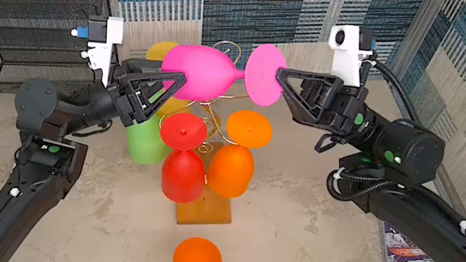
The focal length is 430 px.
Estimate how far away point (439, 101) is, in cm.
107.3
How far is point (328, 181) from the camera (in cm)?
62.8
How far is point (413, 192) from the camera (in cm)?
56.2
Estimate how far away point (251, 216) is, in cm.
97.2
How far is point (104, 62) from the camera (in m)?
0.58
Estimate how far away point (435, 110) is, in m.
1.09
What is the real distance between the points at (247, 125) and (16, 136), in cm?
67.2
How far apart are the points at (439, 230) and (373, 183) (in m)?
0.10
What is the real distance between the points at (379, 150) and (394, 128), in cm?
3.4
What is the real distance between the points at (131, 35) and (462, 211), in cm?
91.5
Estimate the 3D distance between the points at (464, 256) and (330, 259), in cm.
45.3
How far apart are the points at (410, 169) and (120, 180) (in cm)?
67.0
